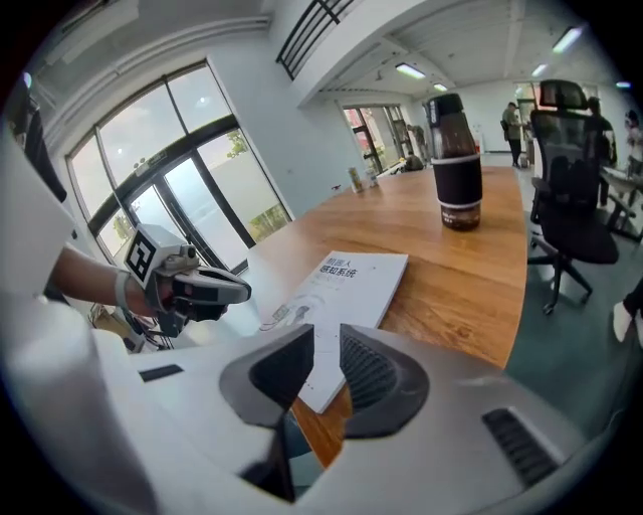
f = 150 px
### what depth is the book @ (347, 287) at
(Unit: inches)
10.4 inches

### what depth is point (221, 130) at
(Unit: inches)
80.8 inches

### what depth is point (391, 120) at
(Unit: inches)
162.7 inches

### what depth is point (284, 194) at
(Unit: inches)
109.5 inches

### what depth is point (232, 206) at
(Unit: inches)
101.8 inches

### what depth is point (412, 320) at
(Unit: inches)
6.8 inches

